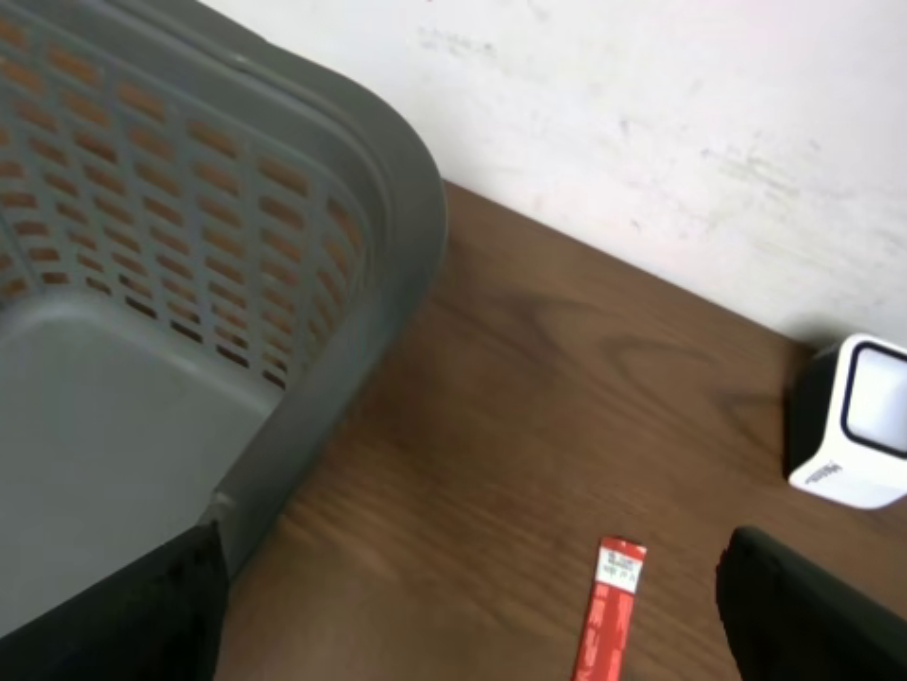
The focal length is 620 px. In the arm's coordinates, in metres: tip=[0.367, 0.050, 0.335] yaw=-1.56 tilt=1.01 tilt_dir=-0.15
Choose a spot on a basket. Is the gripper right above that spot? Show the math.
Basket: pixel (154, 201)
Spot straight below the gripper: (335, 664)
Error right in the image ≈ -0.129 m
Error up in the image ≈ 0.208 m
Image right, in the arm's axes = (cos(yaw), sin(yaw)) = (cos(-1.56), sin(-1.56)) = (0.011, -1.000)
Image up, in the arm's axes = (-sin(yaw), cos(yaw)) = (1.000, 0.011)
Move = error right * image right + error up * image up = -0.129 * (0.011, -1.000) + 0.208 * (1.000, 0.011) = (0.207, 0.131) m
New position = tip + move = (0.367, 0.050) + (0.207, 0.131) = (0.574, 0.181) m
Length of the move = sqrt(0.207^2 + 0.131^2) = 0.245 m
Lined up (within 0.02 m)? 0.245 >= 0.02, so no
